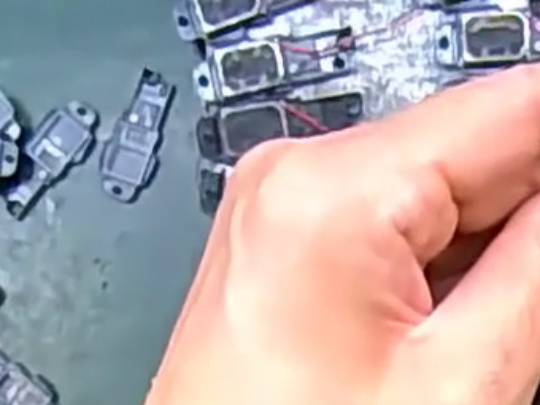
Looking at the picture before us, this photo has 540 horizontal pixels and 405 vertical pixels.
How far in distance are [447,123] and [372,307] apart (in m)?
0.034

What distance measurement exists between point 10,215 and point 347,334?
0.184m

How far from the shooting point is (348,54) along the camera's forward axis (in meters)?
0.270

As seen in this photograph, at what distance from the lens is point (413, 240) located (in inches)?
7.25

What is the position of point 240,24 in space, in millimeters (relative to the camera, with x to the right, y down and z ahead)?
(-7, -44, 272)

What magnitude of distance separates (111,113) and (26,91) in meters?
0.029

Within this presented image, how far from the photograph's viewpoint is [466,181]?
0.189 m

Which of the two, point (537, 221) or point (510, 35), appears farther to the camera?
point (510, 35)

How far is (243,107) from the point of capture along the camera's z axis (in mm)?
268

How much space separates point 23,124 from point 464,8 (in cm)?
14.7

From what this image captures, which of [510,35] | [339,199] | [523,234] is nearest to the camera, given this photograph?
[339,199]

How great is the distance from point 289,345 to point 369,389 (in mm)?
16

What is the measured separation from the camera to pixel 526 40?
25.9cm

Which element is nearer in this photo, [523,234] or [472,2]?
[523,234]

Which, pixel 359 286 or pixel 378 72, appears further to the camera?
pixel 378 72

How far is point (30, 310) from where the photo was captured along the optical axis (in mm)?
335

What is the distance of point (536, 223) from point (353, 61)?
8.3 centimetres

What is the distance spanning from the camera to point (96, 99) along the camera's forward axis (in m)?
0.340

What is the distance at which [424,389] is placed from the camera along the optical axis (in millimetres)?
183

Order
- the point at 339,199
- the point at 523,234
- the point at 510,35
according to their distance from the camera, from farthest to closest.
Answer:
the point at 510,35, the point at 523,234, the point at 339,199

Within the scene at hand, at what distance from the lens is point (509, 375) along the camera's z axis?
186mm

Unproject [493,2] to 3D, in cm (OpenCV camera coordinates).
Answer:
(5.4, -4.8, 26.3)

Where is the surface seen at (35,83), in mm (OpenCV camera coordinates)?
(-73, -37, 344)
